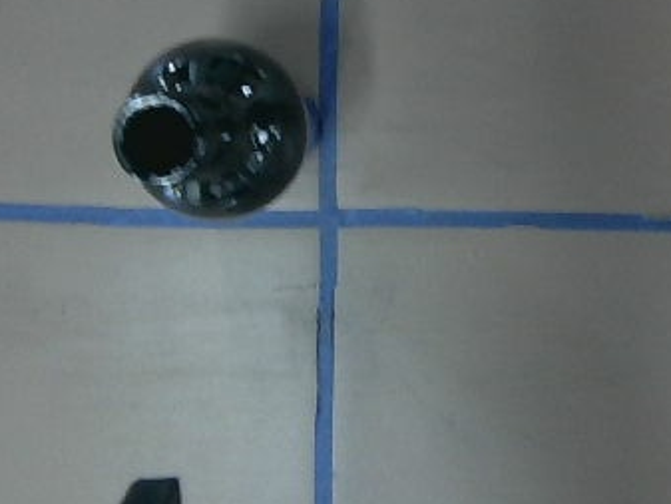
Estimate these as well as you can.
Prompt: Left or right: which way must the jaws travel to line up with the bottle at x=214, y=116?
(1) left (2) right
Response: (1) left

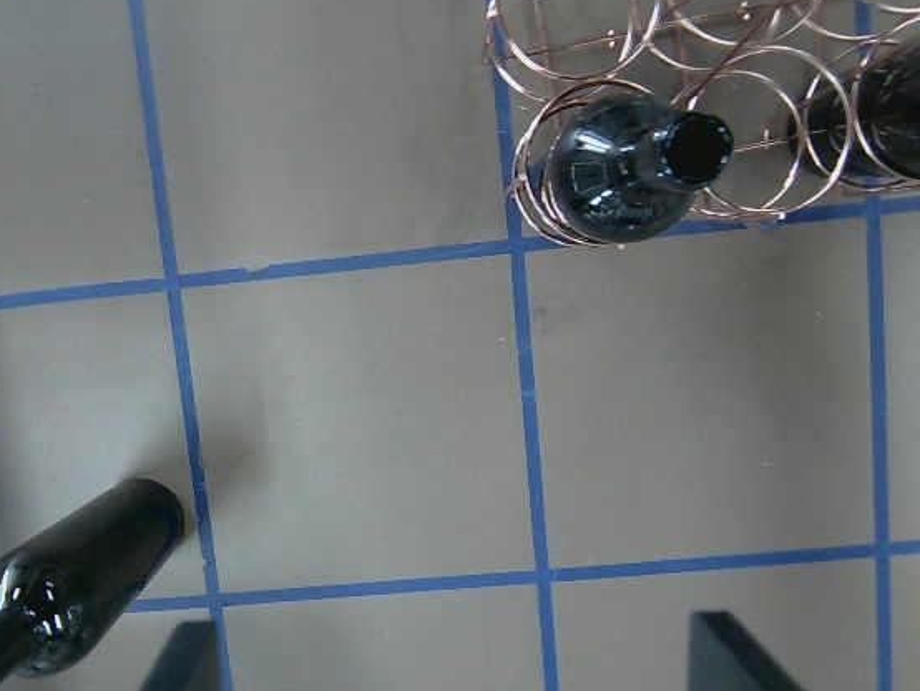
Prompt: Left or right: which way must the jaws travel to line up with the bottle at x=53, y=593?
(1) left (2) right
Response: (1) left

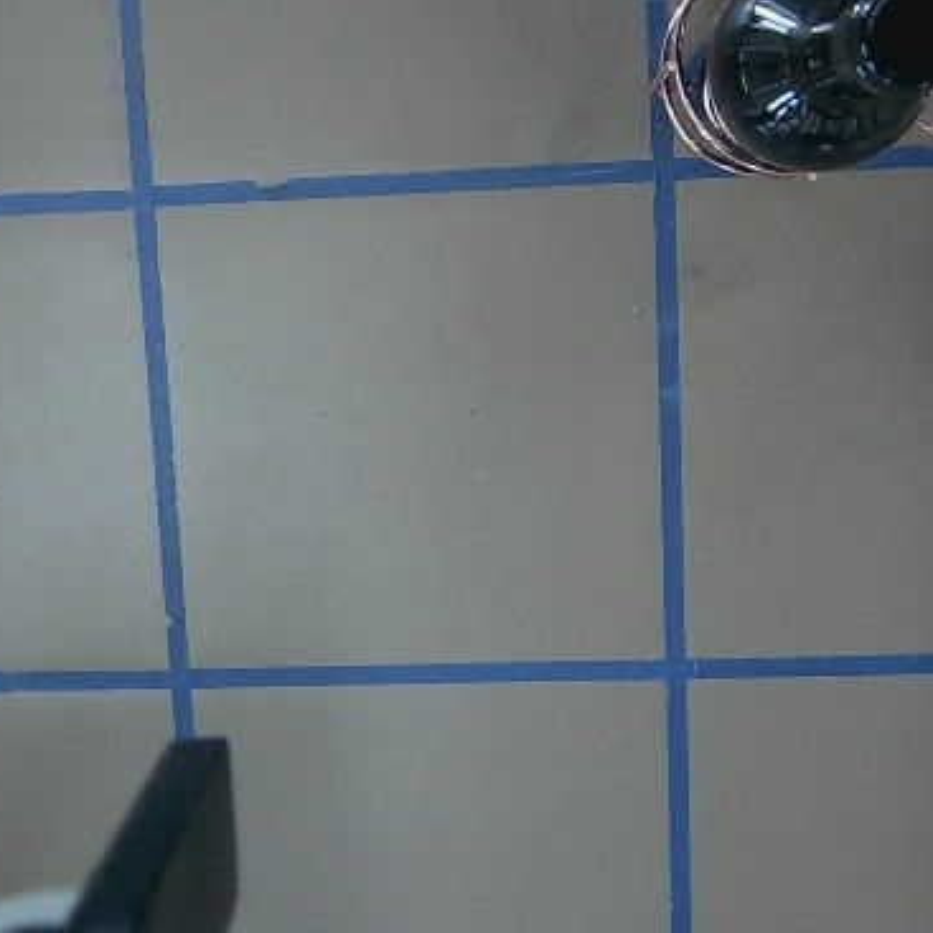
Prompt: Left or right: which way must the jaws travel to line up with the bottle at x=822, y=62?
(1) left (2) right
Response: (2) right

